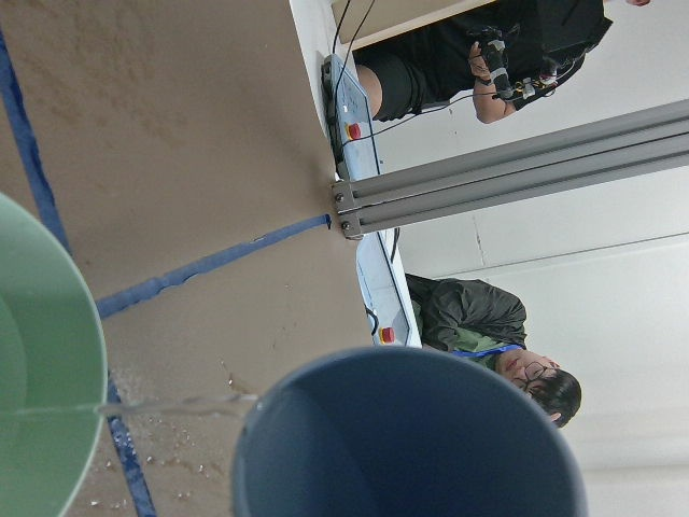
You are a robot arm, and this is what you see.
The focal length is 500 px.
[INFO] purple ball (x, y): not in view
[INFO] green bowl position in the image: <43, 357>
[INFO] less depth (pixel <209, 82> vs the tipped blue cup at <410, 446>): the tipped blue cup at <410, 446>
